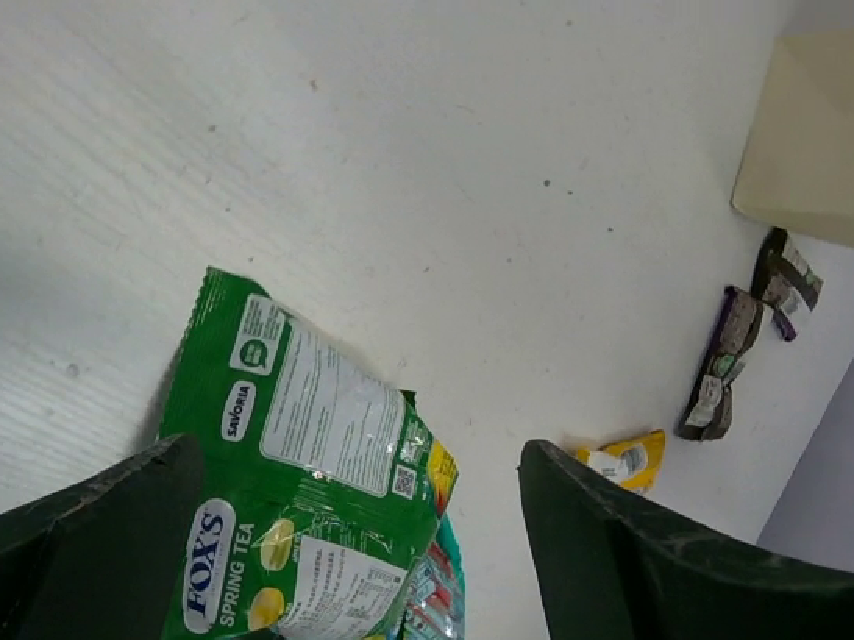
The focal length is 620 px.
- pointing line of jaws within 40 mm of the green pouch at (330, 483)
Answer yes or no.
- no
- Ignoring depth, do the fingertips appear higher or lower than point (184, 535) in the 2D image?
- In the 2D image, the fingertips appear higher than point (184, 535).
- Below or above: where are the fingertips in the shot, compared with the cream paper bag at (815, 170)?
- The fingertips appear below the cream paper bag at (815, 170) in the shot.
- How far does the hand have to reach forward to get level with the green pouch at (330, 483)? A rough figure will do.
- Around 30 mm to go.
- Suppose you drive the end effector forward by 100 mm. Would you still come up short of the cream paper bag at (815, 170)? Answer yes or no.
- yes
